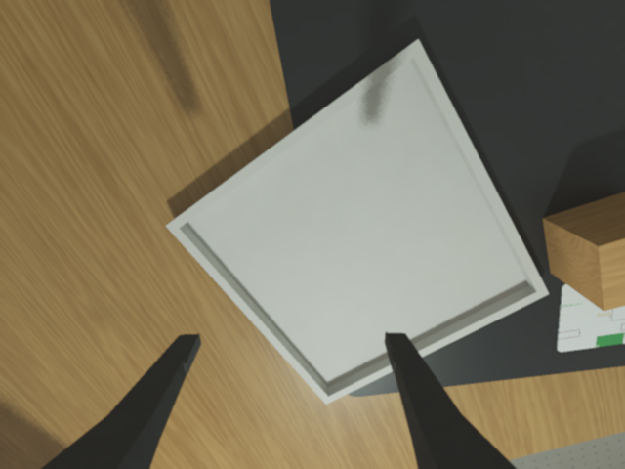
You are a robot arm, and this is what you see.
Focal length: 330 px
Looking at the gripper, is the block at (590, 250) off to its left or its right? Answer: Right.
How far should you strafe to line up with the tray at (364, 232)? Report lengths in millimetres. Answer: Right: 38 millimetres.
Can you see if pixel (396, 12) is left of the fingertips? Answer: No.
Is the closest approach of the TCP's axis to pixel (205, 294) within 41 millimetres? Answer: No.
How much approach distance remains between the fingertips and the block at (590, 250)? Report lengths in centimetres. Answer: 4.2 centimetres.
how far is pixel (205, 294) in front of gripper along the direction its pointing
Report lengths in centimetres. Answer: 8.1 centimetres.
